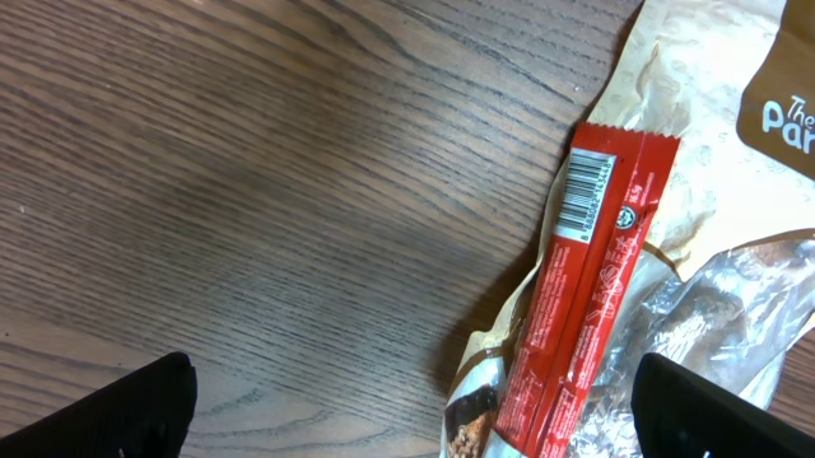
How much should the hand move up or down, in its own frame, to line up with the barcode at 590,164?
Up: 2.8 centimetres
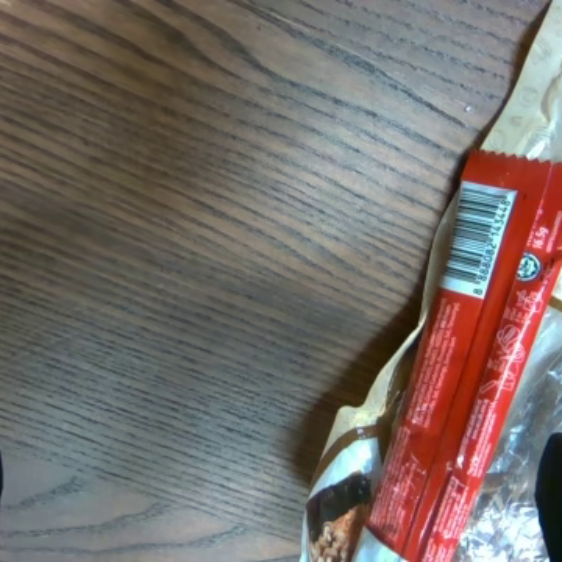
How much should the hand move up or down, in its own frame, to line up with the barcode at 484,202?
Up: 2.8 centimetres
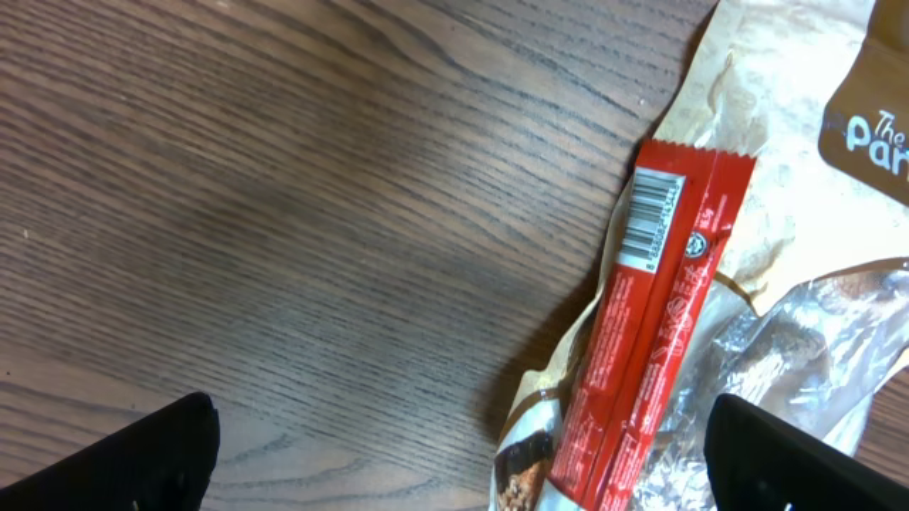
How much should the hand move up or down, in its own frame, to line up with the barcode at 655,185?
Up: 2.7 centimetres
